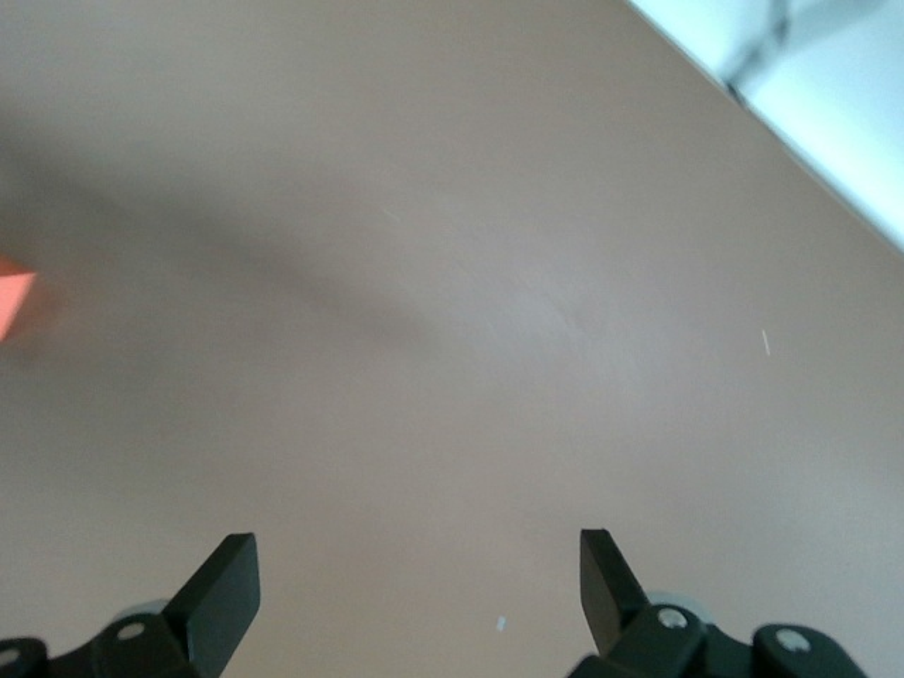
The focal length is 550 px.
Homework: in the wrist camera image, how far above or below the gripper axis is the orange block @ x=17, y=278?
7.8 cm up

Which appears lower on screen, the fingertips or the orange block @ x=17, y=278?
the fingertips

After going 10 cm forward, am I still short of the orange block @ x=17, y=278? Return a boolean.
true

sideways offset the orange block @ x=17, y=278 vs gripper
31.1 cm to the left

